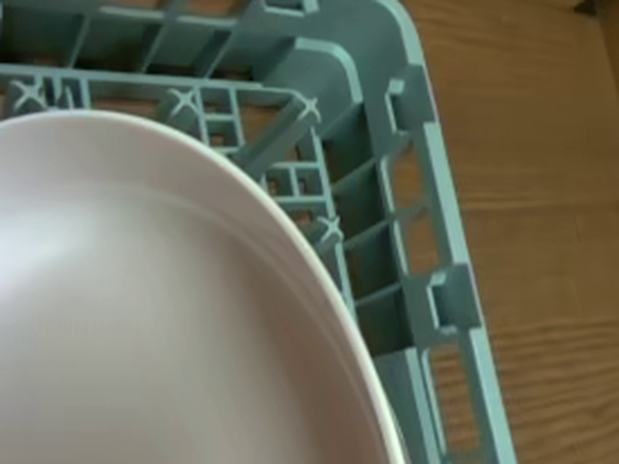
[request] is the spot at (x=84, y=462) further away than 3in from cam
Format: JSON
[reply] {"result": true}
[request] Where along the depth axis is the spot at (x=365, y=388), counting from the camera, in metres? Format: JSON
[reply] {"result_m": 0.104}
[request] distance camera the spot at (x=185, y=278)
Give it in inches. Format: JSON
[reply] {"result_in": 5.2}
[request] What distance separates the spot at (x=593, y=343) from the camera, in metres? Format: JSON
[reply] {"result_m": 0.471}
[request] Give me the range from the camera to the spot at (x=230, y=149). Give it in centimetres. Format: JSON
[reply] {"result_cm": 36.6}
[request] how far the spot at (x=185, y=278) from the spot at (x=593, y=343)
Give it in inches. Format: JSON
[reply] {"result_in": 16.1}
